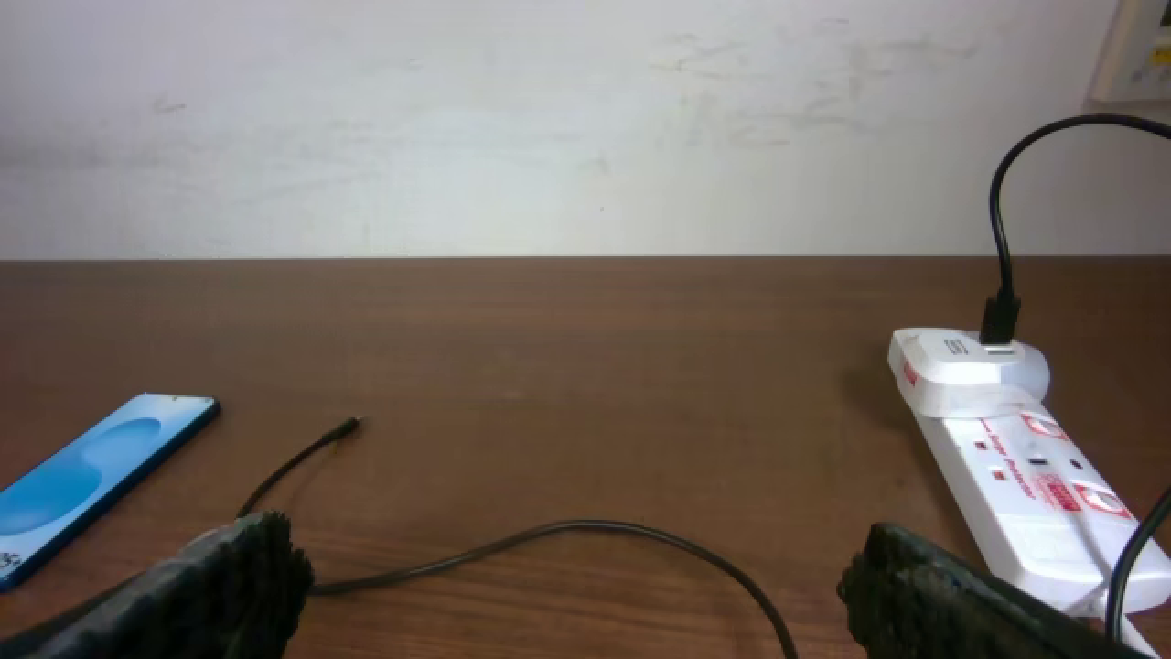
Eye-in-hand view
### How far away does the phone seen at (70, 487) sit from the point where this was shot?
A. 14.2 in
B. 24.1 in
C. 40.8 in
A.

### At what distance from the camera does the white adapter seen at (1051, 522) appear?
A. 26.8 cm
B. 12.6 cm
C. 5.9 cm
A.

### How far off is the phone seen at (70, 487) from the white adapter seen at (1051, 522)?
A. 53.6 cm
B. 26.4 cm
A.

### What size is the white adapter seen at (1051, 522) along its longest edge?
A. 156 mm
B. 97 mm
A.

